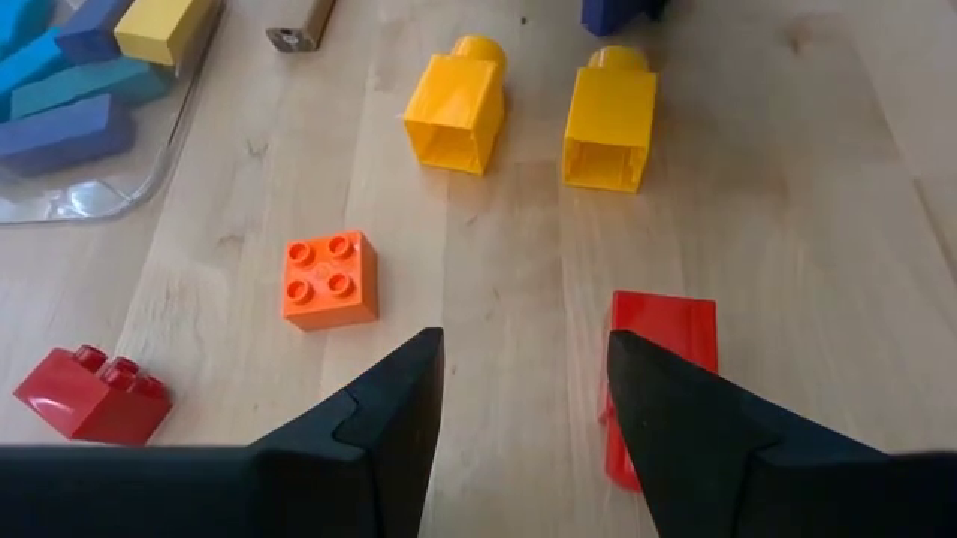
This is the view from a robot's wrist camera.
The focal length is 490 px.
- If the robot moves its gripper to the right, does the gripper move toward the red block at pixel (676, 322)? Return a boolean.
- true
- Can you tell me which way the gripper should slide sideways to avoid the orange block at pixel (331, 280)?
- right
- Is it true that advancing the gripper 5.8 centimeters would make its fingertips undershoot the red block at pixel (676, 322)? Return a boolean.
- false
